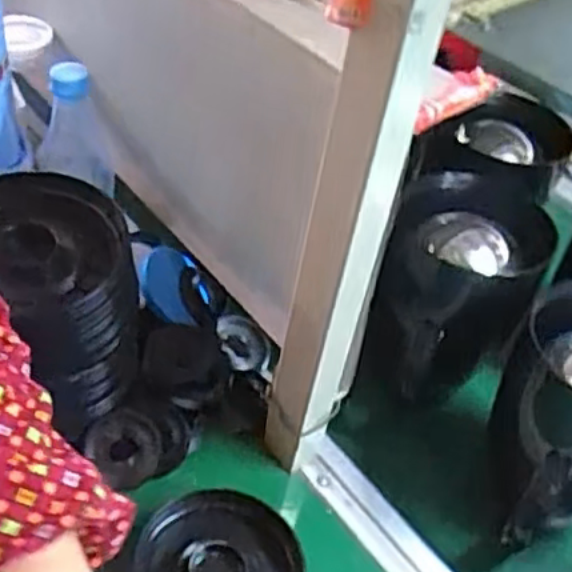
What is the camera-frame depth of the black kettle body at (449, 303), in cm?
68.2
